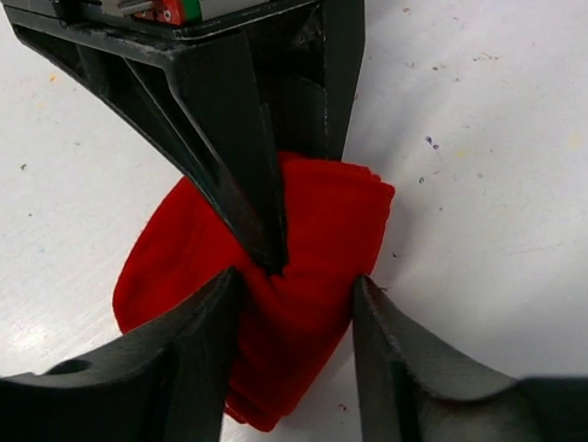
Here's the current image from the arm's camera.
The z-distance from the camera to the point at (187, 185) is one hundred seventy-six millimetres.
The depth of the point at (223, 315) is one hundred nineteen millimetres.
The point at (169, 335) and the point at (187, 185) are ninety-two millimetres apart.
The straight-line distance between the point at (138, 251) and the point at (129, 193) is thirty-four millimetres.
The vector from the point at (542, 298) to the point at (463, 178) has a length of fifty-two millimetres.
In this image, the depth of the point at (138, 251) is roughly one hundred seventy-five millimetres.
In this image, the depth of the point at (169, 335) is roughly ninety-three millimetres.
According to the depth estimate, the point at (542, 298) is one hundred sixty millimetres from the camera.
